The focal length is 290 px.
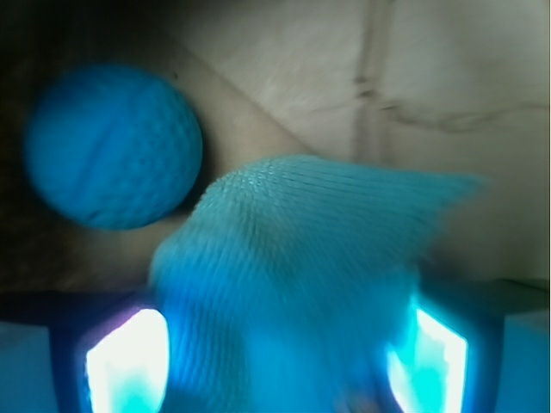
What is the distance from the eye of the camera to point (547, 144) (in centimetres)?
5.6

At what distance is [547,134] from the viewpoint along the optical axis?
0.184 feet
